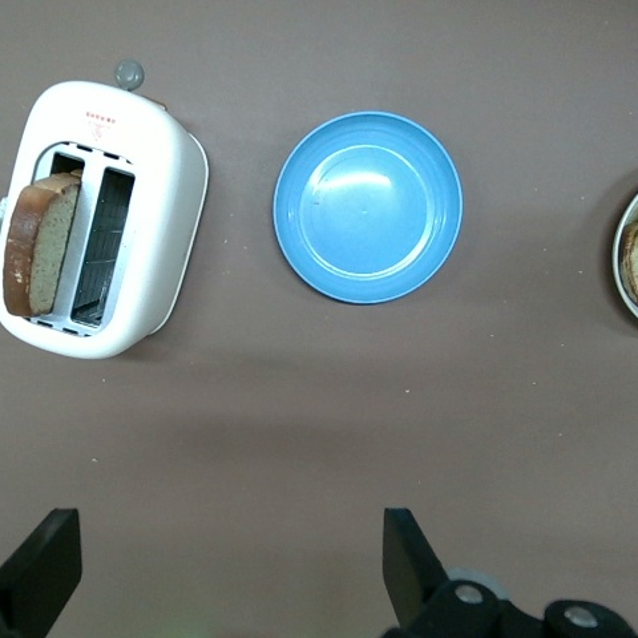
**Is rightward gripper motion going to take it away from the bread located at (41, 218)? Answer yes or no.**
Yes

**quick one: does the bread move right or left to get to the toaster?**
Right

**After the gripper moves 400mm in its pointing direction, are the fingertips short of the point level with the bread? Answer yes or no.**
No

